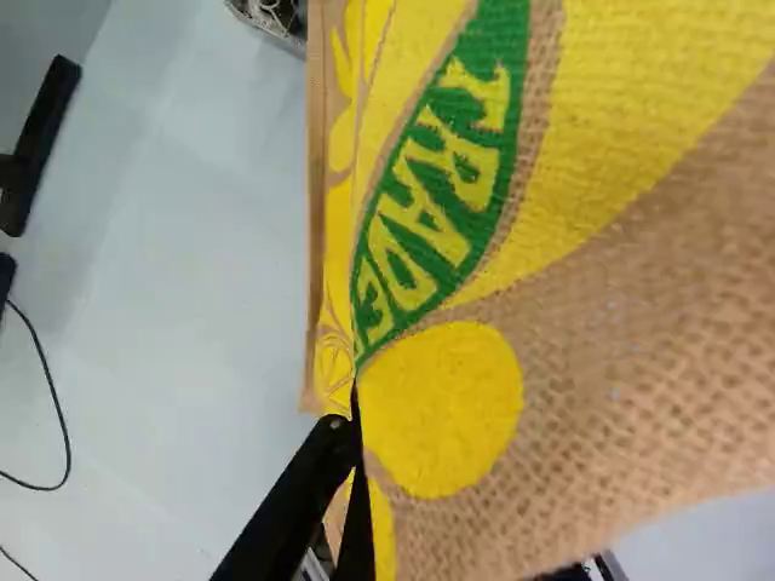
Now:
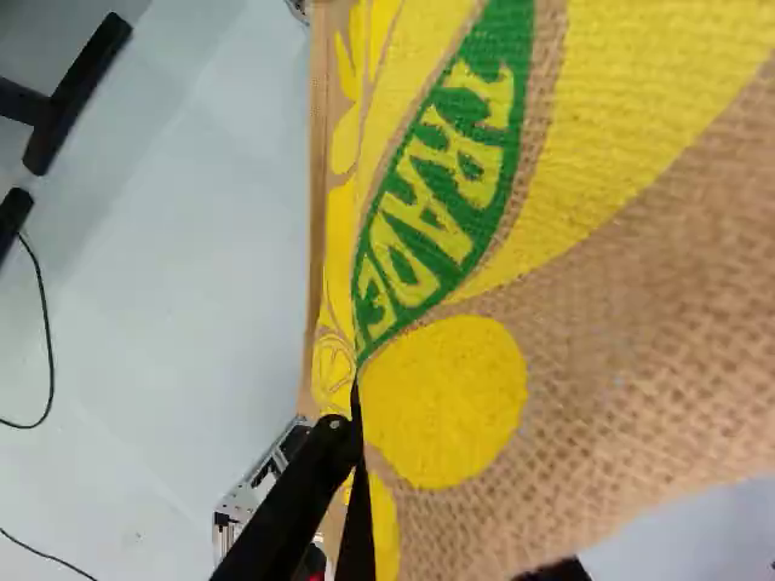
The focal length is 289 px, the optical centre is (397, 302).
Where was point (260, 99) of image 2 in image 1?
[224, 117]
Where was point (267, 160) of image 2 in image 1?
[241, 181]
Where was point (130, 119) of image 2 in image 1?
[96, 161]
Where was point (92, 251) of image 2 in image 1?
[82, 303]
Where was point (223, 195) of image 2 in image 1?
[202, 226]
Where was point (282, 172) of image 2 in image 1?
[259, 192]
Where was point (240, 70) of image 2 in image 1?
[198, 90]
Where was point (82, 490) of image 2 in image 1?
[114, 543]
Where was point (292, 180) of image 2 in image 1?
[271, 199]
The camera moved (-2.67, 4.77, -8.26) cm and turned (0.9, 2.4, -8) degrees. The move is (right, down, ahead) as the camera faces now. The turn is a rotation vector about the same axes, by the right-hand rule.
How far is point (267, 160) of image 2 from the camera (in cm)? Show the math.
Same point in image 1: (241, 181)
Lens distortion: small
Corrected for the turn = (241, 181) rotated by (-0.9, -2.4, 8) degrees = (245, 162)
Shift in x = 245 - 267 = -22 px
Pixels from centre = 245 - 397 = -152 px
Depth = (focal length × move right - pixels from centre × move ahead) / shift = (289 × (-2.67) - (-152) × (-8.26)) / (-22) = (-771.63 - 1255.52) / (-22) = -2027.15 / (-22) = 92.1 cm
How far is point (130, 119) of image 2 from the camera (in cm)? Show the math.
Same point in image 1: (96, 161)
Lens distortion: too large to triangulate
Depth ≈ 93.0 cm
